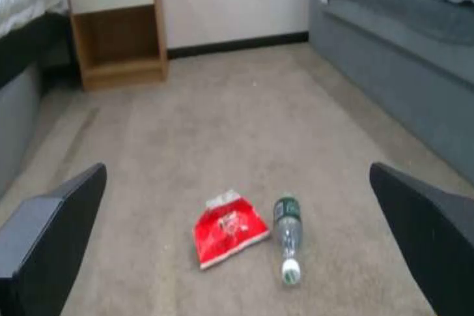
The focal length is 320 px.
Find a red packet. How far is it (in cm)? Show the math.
Position in the image: (230, 225)
Opposite edges: (195, 241), (254, 210)
Apparent size = √((254 − 195)² + (241 − 210)²) = 67 px
True size ≈ 14.4 cm
Distance from the camera = focal length × true size / apparent size = 320 × 14.4 / 67 = 68.8 cm
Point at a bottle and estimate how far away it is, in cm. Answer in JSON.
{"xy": [286, 210], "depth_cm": 65.1}
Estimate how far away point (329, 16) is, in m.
1.462
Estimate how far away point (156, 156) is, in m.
1.011
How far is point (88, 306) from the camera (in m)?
0.597
